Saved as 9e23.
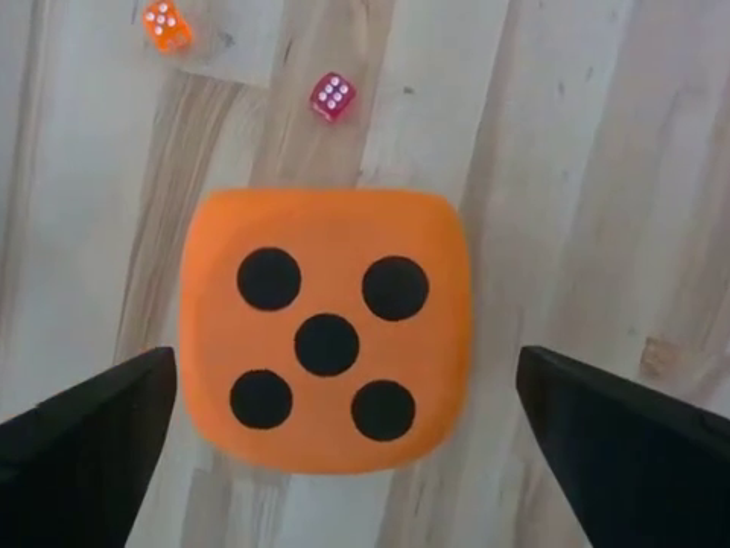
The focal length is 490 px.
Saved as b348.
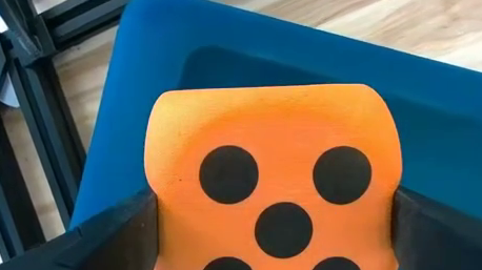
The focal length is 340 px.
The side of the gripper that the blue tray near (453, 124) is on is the right.
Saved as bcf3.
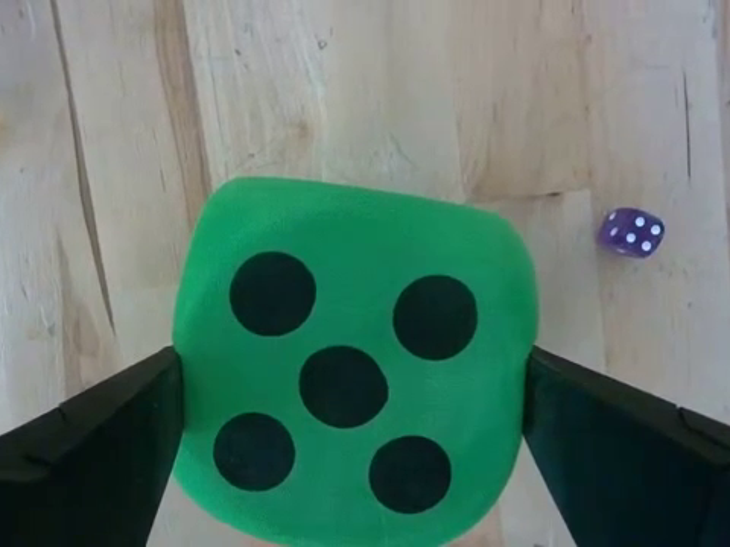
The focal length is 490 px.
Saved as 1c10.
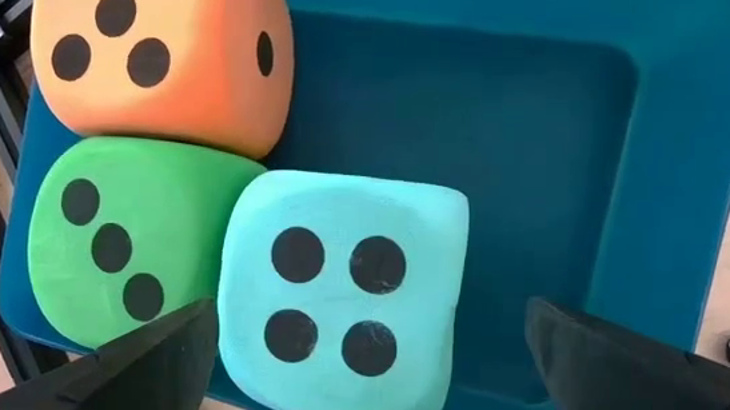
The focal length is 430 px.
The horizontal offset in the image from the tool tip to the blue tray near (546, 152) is 8 cm to the right.
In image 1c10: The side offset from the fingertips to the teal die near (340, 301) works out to 1 cm to the left.
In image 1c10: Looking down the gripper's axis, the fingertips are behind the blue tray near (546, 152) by 10 cm.
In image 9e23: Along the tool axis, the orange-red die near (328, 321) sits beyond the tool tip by 2 cm.
